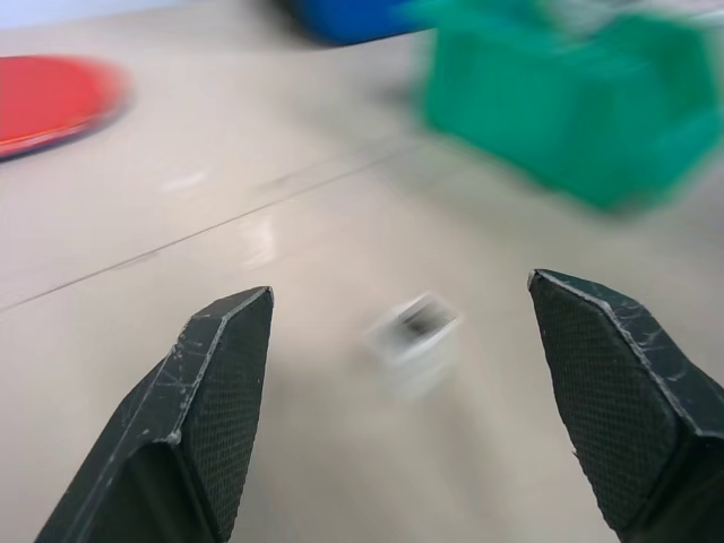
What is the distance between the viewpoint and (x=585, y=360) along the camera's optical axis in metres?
0.08

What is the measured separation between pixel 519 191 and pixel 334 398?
0.16 metres

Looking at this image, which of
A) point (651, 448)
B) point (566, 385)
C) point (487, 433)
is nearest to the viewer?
point (651, 448)

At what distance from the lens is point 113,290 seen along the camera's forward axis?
19.5 cm

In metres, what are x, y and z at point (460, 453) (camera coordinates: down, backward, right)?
(0.055, -0.136, 0.030)

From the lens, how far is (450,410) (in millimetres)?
147

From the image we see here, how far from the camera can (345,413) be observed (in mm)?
144

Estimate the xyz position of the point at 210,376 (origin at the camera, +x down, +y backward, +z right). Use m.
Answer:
(0.015, -0.066, -0.022)

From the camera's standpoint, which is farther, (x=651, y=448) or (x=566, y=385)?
(x=566, y=385)

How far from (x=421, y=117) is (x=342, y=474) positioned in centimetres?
25.1

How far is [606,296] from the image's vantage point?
7.6 centimetres

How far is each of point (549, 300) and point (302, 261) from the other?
0.13 meters

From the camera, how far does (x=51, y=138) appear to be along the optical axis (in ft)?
0.92

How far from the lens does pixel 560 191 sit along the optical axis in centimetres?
24.6

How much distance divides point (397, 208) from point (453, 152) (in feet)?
0.23

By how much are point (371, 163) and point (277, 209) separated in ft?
0.22

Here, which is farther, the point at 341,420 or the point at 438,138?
the point at 438,138

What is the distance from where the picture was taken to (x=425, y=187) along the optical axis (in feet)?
0.82

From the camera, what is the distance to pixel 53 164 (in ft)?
0.89

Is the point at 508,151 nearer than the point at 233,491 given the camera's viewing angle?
No

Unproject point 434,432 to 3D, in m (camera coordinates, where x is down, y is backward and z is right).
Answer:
(0.051, -0.141, 0.023)

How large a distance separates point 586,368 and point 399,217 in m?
0.16

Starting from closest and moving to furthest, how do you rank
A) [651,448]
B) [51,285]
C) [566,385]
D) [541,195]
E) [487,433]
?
1. [651,448]
2. [566,385]
3. [487,433]
4. [51,285]
5. [541,195]
